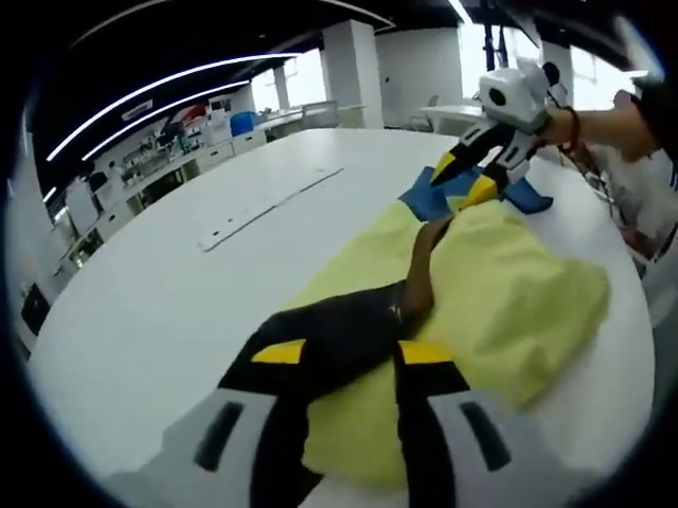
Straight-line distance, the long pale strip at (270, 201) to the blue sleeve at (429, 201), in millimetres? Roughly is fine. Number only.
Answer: 246
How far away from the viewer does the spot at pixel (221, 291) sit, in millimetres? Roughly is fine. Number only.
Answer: 200
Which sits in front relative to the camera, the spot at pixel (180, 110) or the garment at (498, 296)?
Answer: garment at (498, 296)
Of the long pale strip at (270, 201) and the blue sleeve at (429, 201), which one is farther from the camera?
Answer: long pale strip
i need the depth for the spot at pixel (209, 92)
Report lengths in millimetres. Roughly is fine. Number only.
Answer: 4297
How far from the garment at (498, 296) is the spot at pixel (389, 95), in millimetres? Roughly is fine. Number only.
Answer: 5472
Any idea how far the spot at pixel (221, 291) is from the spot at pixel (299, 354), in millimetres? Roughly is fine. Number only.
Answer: 150
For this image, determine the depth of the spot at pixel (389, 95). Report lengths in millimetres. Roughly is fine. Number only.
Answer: 4204
